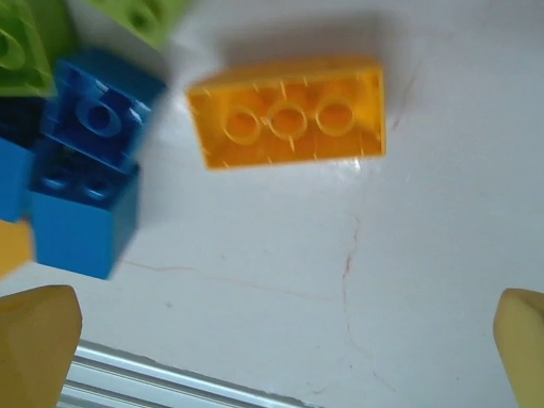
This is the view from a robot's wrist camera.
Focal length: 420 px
Operator: If the robot visits the blue bricks at (87,132) first and then the orange brick at (285,121), which way does it travel between them, left or right?
Robot: right
Operator: If the arm must grab whichever item is horizontally nearer the left edge of the image, which does it take, the blue bricks at (87,132) or the orange brick at (285,121)?
Robot: the blue bricks
